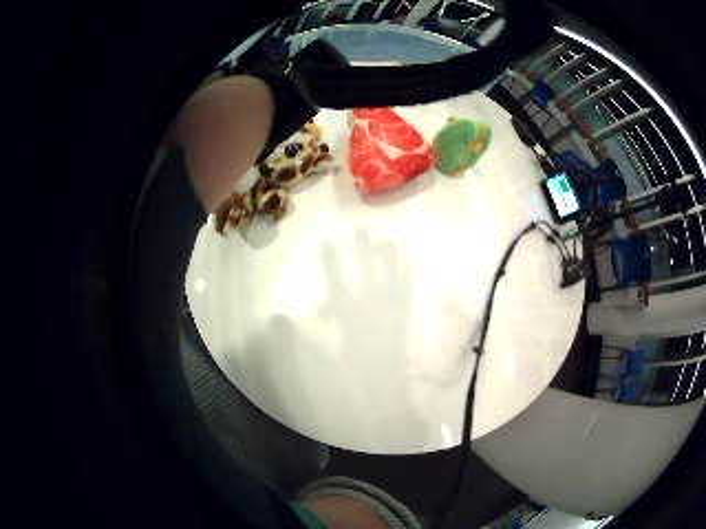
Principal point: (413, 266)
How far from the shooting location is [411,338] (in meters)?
0.207

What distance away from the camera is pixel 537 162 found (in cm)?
43.4

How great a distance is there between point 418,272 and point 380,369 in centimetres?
12.9

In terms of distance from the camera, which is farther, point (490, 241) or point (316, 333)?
point (490, 241)

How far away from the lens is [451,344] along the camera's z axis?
216mm

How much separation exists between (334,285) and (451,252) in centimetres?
15.7

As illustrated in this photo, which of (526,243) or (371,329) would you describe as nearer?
(371,329)

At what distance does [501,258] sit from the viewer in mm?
274

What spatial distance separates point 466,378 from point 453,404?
0.146 ft

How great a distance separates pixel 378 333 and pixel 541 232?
0.389m

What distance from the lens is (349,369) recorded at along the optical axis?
0.601 feet

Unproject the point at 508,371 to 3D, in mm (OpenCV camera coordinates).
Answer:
(152, 169, 233)

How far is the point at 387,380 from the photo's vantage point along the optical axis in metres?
0.190

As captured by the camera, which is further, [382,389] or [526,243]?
[526,243]

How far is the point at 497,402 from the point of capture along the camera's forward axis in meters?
0.215

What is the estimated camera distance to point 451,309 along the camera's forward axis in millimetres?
226

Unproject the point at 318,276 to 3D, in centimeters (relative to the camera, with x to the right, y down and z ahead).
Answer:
(-11.3, 1.2, 19.6)

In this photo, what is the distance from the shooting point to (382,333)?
200mm

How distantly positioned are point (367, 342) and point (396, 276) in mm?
86

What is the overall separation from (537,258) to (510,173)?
8.24 inches

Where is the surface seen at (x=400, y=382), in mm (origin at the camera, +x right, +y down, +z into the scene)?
(-17, 143, 193)
